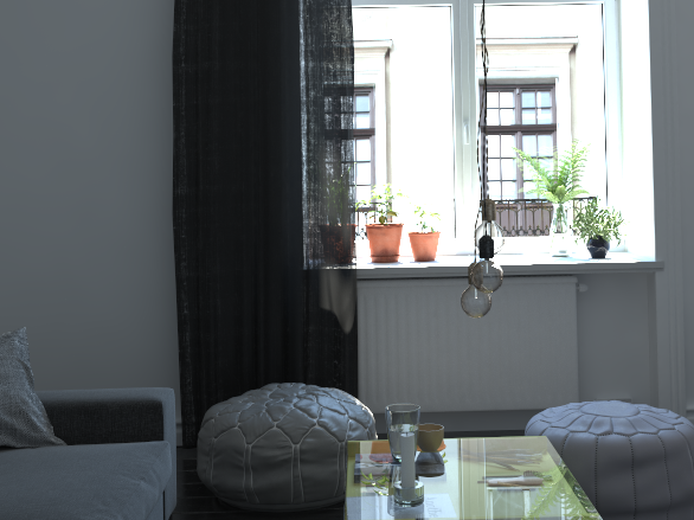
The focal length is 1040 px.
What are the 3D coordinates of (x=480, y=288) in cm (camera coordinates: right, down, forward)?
(30, 6, 240)

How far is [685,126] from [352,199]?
5.06 feet

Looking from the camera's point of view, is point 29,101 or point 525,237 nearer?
point 29,101

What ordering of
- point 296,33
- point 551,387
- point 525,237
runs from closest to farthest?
point 296,33 < point 551,387 < point 525,237

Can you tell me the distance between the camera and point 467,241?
5.15m

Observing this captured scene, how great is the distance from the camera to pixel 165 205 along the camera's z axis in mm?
4690

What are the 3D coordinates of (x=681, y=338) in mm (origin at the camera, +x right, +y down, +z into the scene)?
(1497, 347, 4689)

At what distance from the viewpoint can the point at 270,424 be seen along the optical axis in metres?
3.81

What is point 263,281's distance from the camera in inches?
179

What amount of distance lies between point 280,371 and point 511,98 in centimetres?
175

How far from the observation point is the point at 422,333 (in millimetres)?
4747

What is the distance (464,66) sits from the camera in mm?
5070

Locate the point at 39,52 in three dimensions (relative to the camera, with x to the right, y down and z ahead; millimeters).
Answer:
(-1373, -926, 4635)

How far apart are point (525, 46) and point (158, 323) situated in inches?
86.9

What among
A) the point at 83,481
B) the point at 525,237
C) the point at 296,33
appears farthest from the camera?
the point at 525,237

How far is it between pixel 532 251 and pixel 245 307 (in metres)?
1.50

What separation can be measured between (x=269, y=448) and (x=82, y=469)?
866mm

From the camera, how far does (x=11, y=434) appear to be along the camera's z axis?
3340mm

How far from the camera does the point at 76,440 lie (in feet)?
11.4

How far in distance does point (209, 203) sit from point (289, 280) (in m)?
0.48

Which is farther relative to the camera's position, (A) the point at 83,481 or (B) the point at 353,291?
(B) the point at 353,291

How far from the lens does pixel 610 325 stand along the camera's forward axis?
4825mm

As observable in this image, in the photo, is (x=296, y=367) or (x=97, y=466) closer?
(x=97, y=466)
